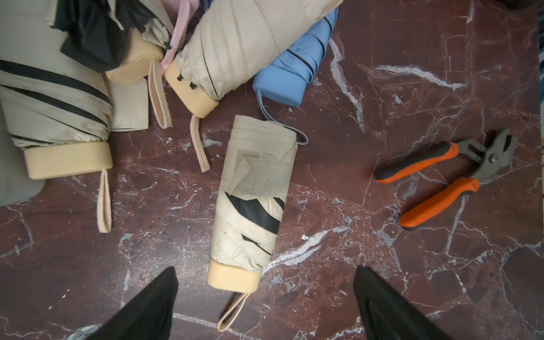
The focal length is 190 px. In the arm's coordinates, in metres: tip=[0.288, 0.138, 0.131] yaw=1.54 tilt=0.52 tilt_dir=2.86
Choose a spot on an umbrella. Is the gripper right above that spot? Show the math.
Umbrella: at (259, 158)
Spot straight below the gripper: (255, 229)
Error right in the image ≈ 0.002 m
Error up in the image ≈ 0.062 m
Image right, in the arm's axes = (cos(yaw), sin(yaw)) = (cos(1.54), sin(1.54)) = (0.031, 1.000)
Image up, in the arm's axes = (-sin(yaw), cos(yaw)) = (-1.000, 0.031)
Move = error right * image right + error up * image up = 0.002 * (0.031, 1.000) + 0.062 * (-1.000, 0.031) = (-0.062, 0.004) m
Target = tip + move = (0.288, 0.138) + (-0.062, 0.004) = (0.226, 0.142) m
Distance to move = sqrt((-0.062)^2 + 0.004^2) = 0.062 m
Lined up (within 0.02 m)? 0.062 >= 0.02, so no
